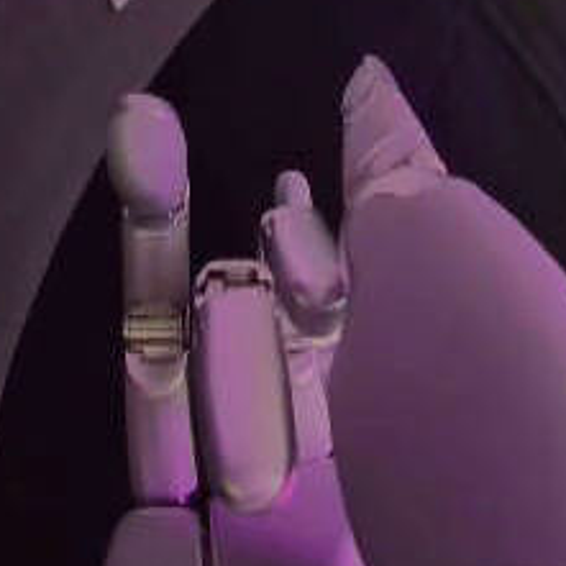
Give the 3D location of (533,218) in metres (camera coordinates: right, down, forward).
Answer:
(0.719, -0.145, 0.806)

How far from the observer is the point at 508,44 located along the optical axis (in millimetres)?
792

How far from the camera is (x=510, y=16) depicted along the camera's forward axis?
2.611ft

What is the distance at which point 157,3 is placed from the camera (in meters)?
0.238

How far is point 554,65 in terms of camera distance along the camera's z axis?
83.6 cm

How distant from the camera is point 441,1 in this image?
726mm

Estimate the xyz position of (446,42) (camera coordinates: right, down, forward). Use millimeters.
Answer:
(407, -515, 742)

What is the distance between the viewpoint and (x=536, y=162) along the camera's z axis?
2.661 ft

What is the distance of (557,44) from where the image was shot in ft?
2.760

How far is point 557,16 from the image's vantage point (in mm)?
847

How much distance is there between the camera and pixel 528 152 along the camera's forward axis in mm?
805
